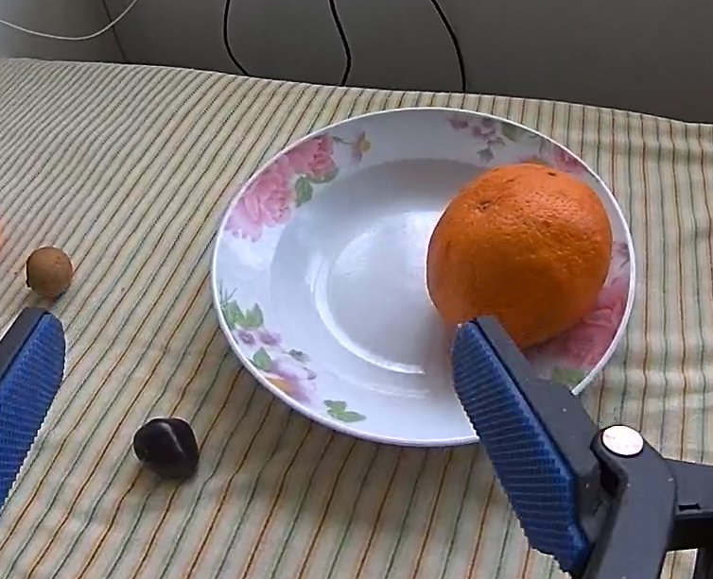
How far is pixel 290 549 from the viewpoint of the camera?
0.627 ft

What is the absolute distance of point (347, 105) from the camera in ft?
1.153

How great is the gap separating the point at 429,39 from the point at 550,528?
0.491 m

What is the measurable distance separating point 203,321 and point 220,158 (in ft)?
0.382

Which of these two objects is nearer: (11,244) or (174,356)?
(174,356)

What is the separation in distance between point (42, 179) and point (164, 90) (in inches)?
4.30

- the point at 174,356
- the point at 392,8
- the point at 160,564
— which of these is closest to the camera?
the point at 160,564

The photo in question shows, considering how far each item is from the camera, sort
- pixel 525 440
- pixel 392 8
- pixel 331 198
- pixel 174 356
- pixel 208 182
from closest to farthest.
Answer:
pixel 525 440
pixel 174 356
pixel 331 198
pixel 208 182
pixel 392 8

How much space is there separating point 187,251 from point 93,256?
5.4 centimetres

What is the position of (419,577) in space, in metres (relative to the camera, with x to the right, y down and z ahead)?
(0.025, 0.100, 0.183)

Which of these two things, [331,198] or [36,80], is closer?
[331,198]

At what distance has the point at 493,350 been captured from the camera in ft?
0.345

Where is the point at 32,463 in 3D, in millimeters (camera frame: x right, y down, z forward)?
(-130, 80, 212)

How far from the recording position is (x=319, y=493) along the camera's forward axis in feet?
0.669

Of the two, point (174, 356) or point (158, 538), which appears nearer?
point (158, 538)

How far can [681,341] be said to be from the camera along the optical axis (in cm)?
22.7

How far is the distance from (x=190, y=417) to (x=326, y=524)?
7.3 centimetres

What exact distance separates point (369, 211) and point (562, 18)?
29.4 cm

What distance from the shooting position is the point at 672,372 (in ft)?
0.727

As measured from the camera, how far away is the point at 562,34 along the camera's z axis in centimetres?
44.7

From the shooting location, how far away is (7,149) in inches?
14.03

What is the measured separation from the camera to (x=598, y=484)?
0.076m

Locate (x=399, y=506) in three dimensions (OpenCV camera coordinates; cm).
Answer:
(1.7, 7.8, 19.8)
